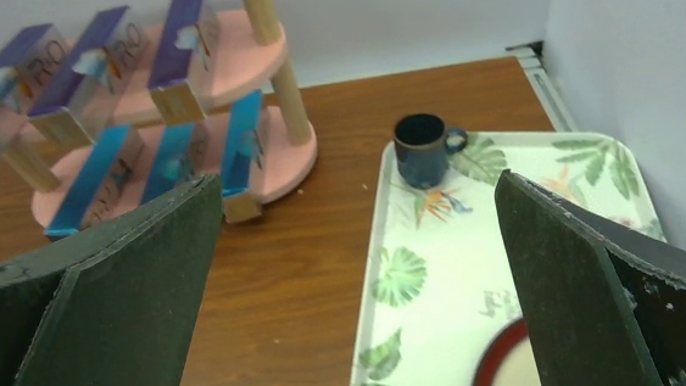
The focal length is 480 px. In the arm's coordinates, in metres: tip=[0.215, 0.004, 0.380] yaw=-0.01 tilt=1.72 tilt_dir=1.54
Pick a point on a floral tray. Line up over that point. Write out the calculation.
Floral tray: at (440, 295)
Spot straight below the gripper: below the image
Gap right in the image ≈ 0.029 m
Gap up in the image ≈ 0.155 m
Image right, in the arm's axes = (cos(yaw), sin(yaw)) = (cos(-0.01), sin(-0.01)) = (1.000, -0.010)
Image up, in the arm's axes = (-sin(yaw), cos(yaw)) = (0.010, 1.000)
Move = gap right · image right + gap up · image up = 0.029 · (1.000, -0.010) + 0.155 · (0.010, 1.000) = (0.031, 0.155) m
New position = tip + move = (0.215, 0.004) + (0.031, 0.155) = (0.246, 0.159) m
Distance to move = √(0.031² + 0.155²) = 0.158 m
Already lined up (within 0.02 m)? 0.158 ≥ 0.02, so no
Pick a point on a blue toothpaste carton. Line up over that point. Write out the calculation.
Blue toothpaste carton: at (74, 108)
Spot straight below the gripper: below the image
Gap right in the image ≈ -0.282 m
Gap up in the image ≈ 0.233 m
Image right, in the arm's axes = (cos(yaw), sin(yaw)) = (cos(-0.01), sin(-0.01)) = (1.000, -0.010)
Image up, in the arm's axes = (-sin(yaw), cos(yaw)) = (0.010, 1.000)
Move = gap right · image right + gap up · image up = -0.282 · (1.000, -0.010) + 0.233 · (0.010, 1.000) = (-0.280, 0.236) m
New position = tip + move = (0.215, 0.004) + (-0.280, 0.236) = (-0.065, 0.240) m
Distance to move = √((-0.280)² + 0.236²) = 0.366 m
Already lined up (within 0.02 m)? 0.366 ≥ 0.02, so no
